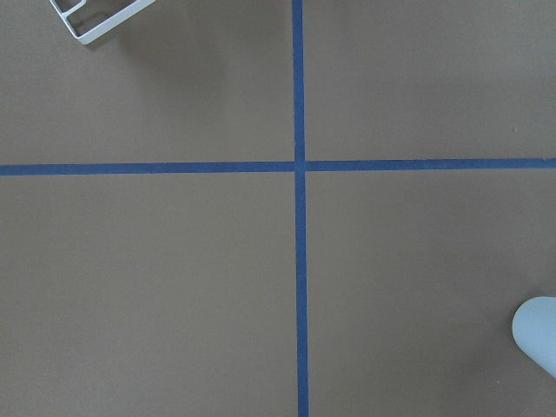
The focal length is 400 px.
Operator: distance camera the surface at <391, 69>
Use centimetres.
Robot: I'd estimate 38.3 cm.
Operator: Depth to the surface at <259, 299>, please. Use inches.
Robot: Roughly 15.0 in from the viewpoint.
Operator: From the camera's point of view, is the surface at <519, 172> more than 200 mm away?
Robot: Yes
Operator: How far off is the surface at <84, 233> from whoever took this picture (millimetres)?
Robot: Close to 380 mm.
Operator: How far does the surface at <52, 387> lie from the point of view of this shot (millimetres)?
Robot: Roughly 379 mm from the viewpoint.
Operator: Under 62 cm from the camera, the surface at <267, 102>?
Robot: Yes
